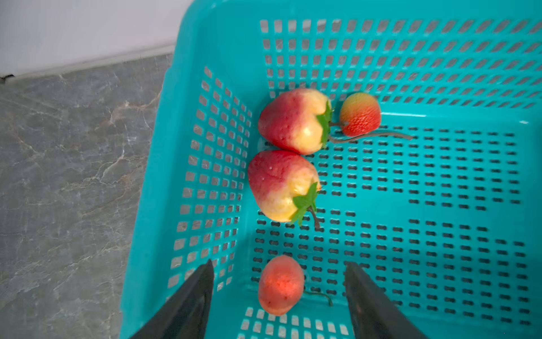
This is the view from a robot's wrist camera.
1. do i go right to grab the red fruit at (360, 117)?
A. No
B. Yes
B
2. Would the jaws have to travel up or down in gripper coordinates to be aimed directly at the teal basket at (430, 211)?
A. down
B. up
A
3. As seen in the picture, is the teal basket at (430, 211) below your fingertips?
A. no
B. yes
A
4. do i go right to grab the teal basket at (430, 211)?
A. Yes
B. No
A
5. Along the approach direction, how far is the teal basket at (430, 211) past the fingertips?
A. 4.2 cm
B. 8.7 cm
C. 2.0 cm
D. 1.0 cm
B
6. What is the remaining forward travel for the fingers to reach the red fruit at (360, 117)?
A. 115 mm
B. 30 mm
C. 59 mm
A
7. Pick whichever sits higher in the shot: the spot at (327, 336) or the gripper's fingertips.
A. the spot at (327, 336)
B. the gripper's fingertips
B
